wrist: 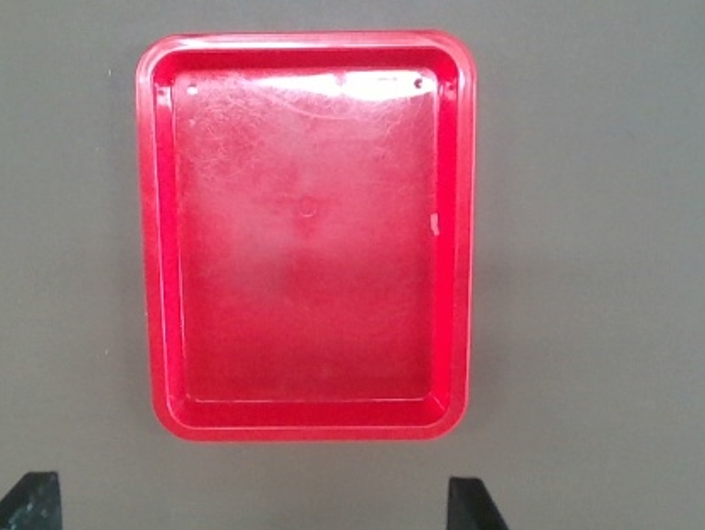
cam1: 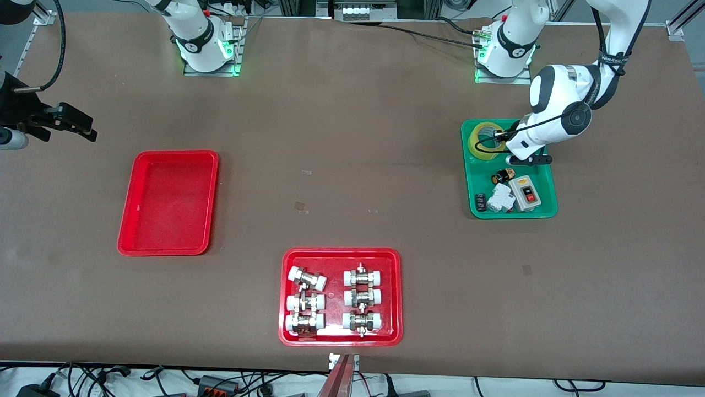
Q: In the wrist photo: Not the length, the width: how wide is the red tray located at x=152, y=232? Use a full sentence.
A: From the image, the width of the red tray located at x=152, y=232 is estimated at 26.6 centimeters.
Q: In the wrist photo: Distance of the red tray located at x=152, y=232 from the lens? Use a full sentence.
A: Judging by eye, the red tray located at x=152, y=232 is 53.0 centimeters from the camera.
